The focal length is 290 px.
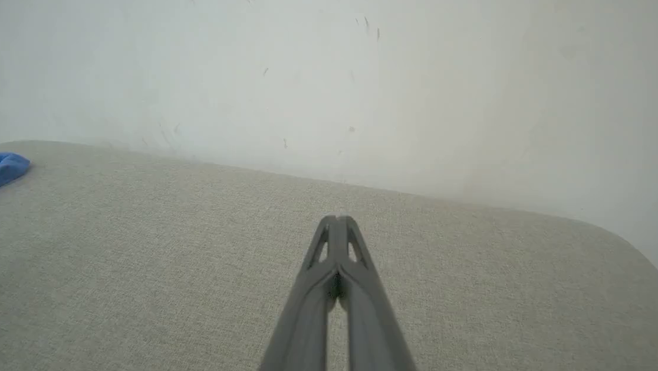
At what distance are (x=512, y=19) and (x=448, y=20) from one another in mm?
81

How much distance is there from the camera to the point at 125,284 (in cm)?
25.4

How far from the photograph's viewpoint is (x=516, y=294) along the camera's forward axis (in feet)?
0.899

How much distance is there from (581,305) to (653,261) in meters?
0.451

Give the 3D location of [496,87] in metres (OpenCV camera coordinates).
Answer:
(0.245, -0.143, 0.418)

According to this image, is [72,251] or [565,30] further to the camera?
[565,30]

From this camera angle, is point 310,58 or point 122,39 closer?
point 310,58

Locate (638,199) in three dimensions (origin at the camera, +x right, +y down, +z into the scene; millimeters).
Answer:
(524, 24, 459)

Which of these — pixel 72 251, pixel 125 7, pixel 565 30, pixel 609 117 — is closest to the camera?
pixel 72 251

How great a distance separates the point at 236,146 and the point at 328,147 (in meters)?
0.190

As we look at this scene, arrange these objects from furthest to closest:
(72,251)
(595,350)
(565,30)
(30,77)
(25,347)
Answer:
1. (30,77)
2. (565,30)
3. (72,251)
4. (595,350)
5. (25,347)

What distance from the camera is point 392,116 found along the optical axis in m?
0.479

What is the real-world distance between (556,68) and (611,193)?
0.825 ft

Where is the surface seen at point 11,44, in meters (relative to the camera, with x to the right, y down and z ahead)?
(-0.646, -0.286, 0.569)

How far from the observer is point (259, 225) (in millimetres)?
330

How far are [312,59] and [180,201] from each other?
0.284 meters

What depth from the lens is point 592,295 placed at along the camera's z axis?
282 mm

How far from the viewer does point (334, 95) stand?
482 millimetres

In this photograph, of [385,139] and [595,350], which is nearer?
[595,350]

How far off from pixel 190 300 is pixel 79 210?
0.678 ft

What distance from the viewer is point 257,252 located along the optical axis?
0.967 ft

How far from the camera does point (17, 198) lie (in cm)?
35.2

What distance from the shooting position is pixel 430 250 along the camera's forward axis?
31.7 cm
